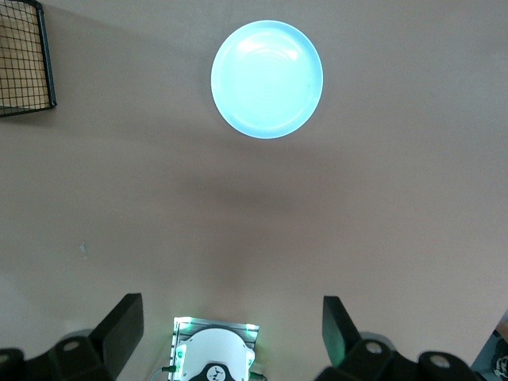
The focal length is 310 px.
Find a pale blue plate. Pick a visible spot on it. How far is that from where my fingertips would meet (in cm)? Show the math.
Where the fingertips would meet: at (235, 303), depth ≈ 16.4 cm
Pale blue plate: at (267, 71), depth ≈ 51.4 cm
Forward = object depth - fingertip depth = 51.4 - 16.4 = 35.0 cm
Right of the fingertips ≈ 2.9 cm
Down from the fingertips ≈ -26.2 cm
Distance = √(forward² + right² + down²) = √(35.0² + 2.9² + (-26.2)²) = 43.8 cm
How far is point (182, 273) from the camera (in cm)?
65.6
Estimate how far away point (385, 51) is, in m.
0.512
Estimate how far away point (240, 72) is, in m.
0.514
